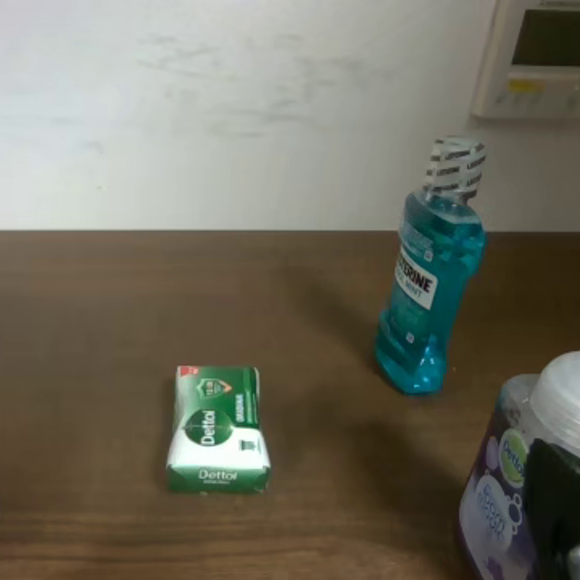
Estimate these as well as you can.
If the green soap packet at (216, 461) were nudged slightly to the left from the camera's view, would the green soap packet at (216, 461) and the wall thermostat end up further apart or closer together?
further apart
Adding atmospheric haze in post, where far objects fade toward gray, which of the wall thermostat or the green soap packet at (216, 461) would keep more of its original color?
the green soap packet
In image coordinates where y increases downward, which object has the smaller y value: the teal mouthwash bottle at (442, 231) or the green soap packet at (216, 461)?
the teal mouthwash bottle
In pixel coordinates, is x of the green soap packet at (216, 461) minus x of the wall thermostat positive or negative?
negative
